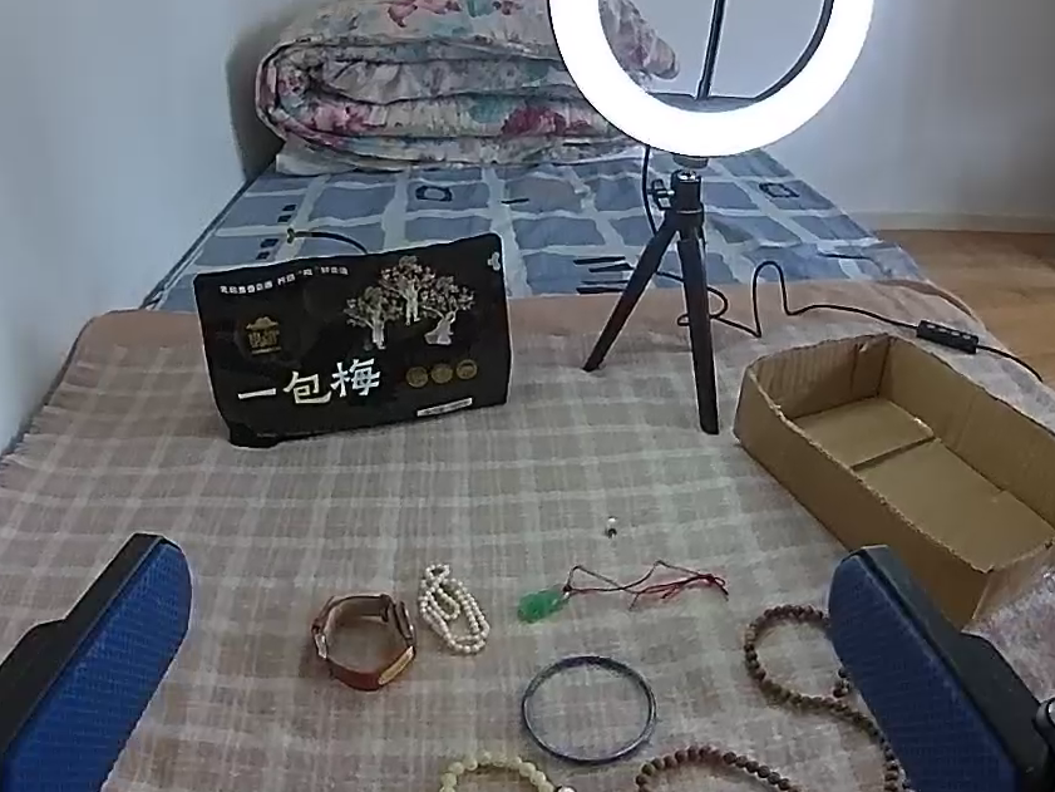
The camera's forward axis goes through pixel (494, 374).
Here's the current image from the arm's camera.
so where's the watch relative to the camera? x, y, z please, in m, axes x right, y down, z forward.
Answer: (-0.080, 0.163, 0.423)
